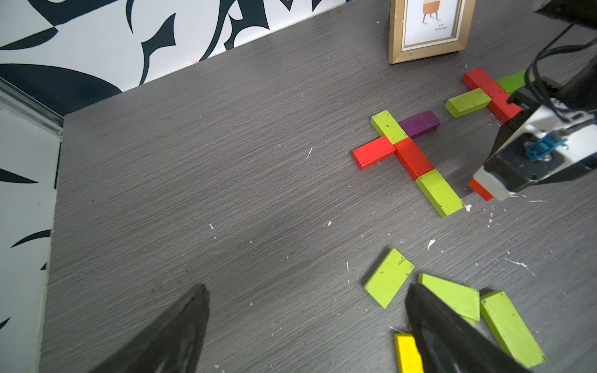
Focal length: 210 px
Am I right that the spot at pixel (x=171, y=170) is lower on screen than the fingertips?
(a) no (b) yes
a
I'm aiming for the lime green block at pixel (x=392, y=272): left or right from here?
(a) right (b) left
a
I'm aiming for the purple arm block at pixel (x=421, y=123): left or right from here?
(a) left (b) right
b
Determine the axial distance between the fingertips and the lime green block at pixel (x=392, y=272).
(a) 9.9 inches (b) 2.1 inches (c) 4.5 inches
c
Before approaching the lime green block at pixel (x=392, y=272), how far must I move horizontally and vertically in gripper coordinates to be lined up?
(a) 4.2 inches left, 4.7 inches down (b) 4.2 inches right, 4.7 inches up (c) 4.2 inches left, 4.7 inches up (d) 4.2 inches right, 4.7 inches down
d
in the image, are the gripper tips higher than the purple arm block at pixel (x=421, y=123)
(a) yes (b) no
b
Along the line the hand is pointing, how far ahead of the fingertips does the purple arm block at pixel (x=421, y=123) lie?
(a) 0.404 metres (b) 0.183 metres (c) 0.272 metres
c
